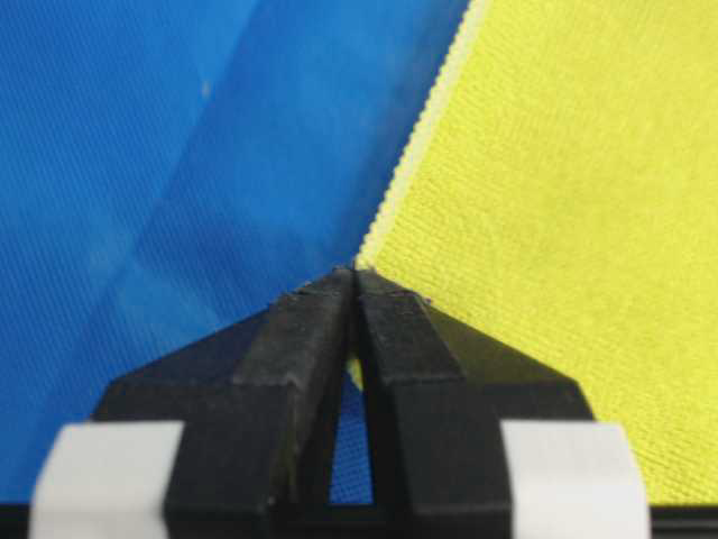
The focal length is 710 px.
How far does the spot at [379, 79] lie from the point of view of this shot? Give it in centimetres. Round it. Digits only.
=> 17
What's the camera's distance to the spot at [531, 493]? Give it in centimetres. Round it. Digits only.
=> 7
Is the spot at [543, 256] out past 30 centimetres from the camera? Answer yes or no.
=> no
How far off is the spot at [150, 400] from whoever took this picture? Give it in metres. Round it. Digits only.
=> 0.08
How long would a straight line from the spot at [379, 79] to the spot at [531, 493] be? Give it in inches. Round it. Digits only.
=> 5
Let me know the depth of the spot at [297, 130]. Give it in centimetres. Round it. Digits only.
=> 17
